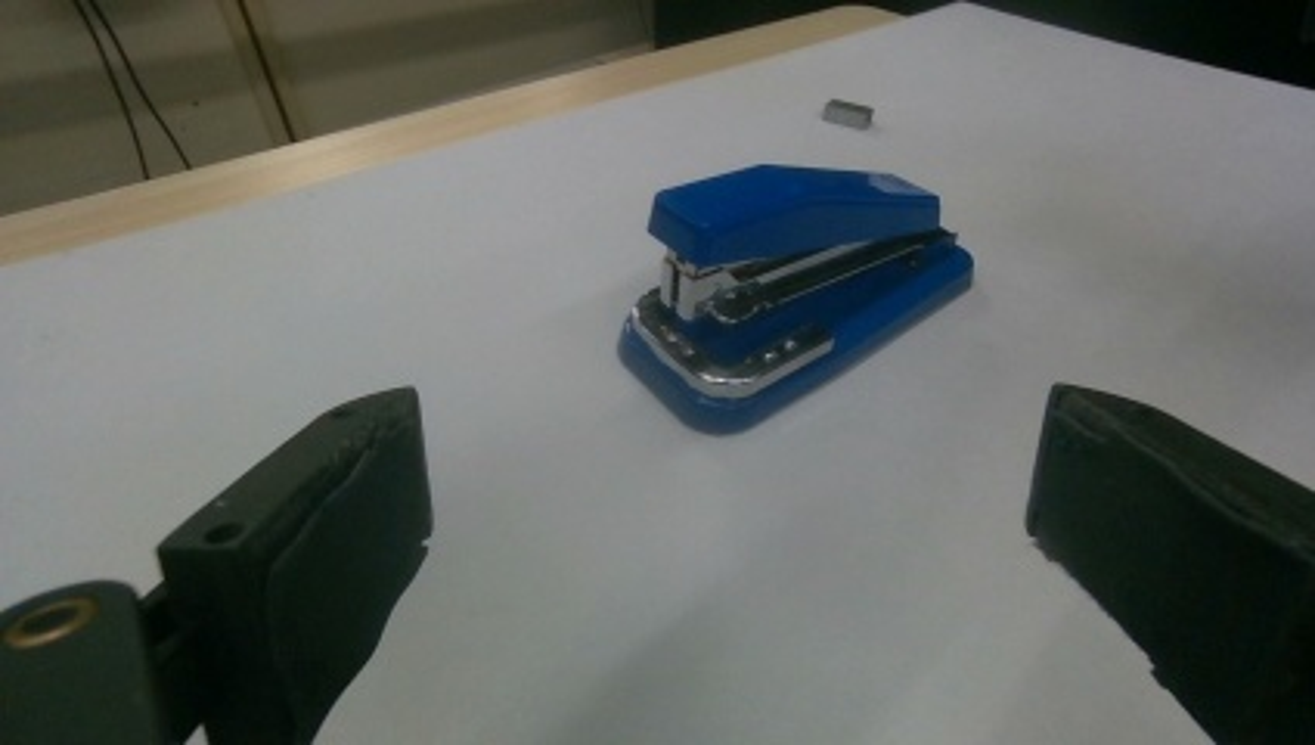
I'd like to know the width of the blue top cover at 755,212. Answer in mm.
It measures about 25 mm.
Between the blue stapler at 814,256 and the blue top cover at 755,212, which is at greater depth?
The blue stapler is farther.
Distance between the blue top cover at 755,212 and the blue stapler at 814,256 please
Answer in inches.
1.6 in
